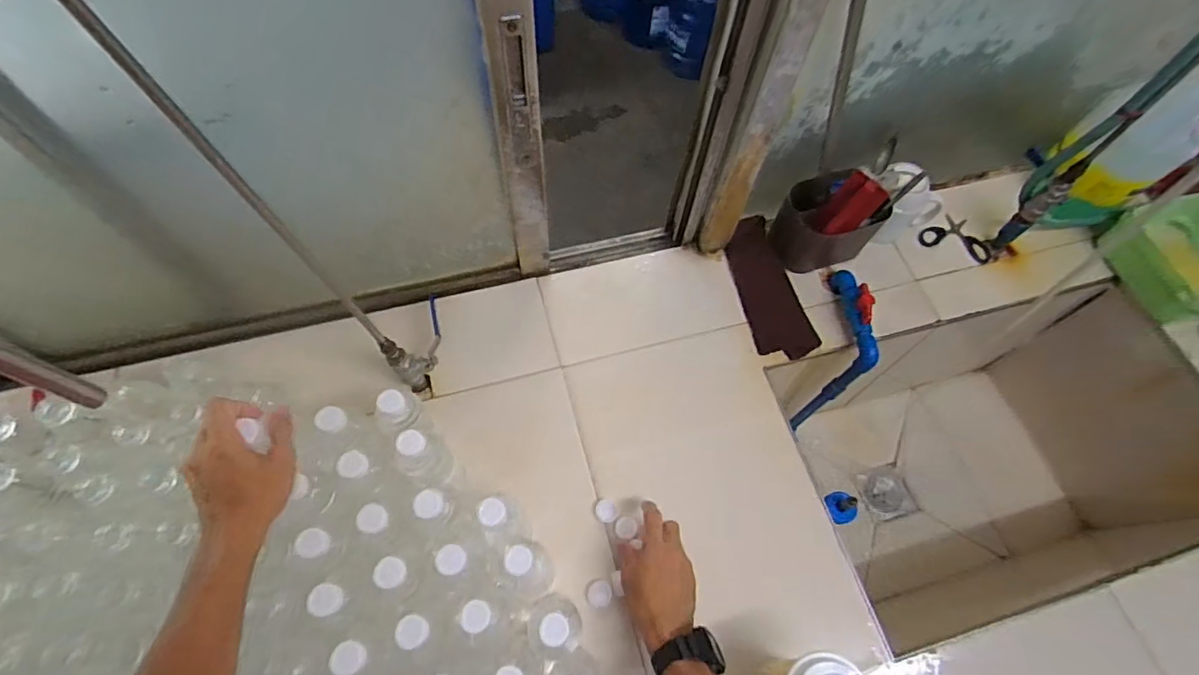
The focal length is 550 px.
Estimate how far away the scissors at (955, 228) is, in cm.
94.4
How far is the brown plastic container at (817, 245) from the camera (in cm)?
86.0
